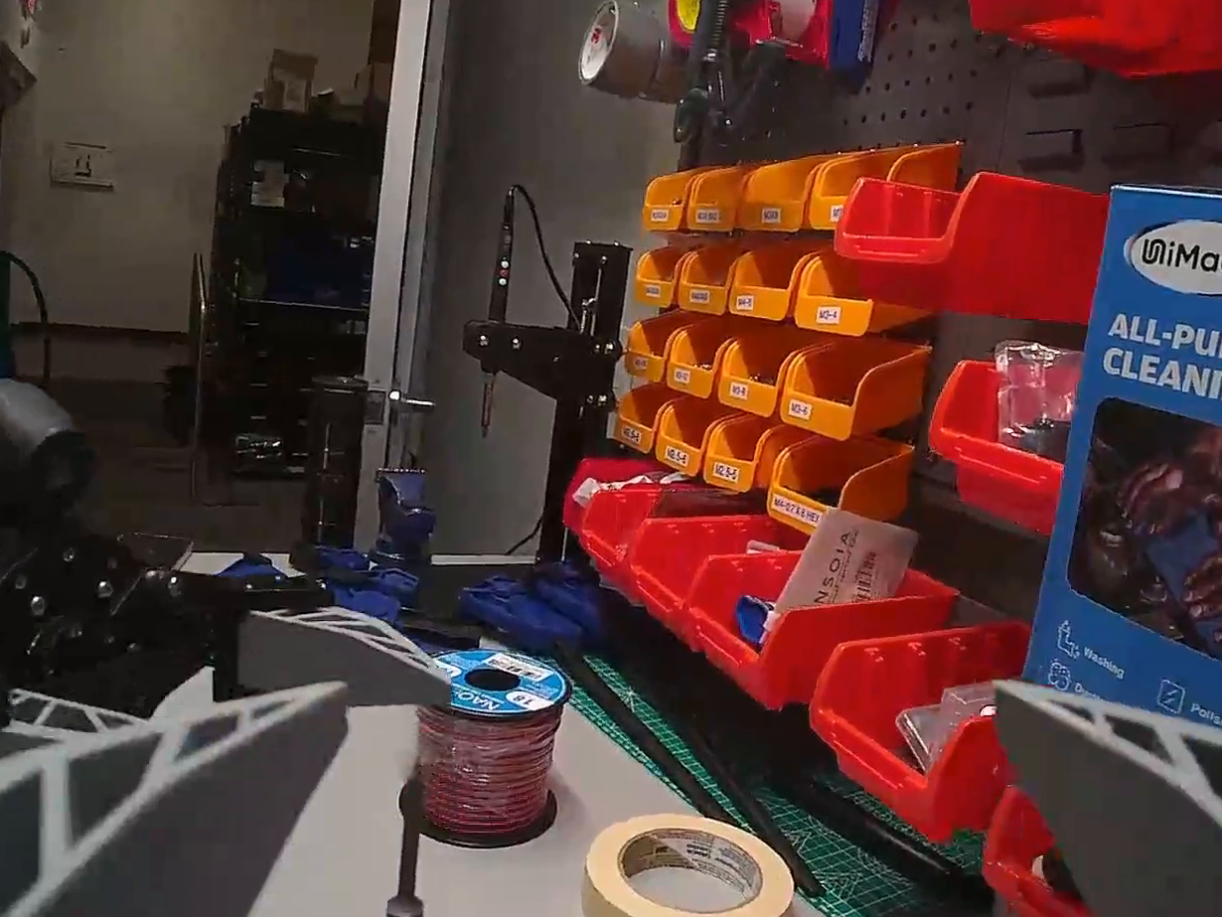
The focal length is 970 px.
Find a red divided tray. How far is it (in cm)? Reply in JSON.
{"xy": [1002, 243], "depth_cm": 51.0}
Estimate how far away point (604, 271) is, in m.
0.97
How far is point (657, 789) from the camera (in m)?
0.65
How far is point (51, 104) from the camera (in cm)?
426.0
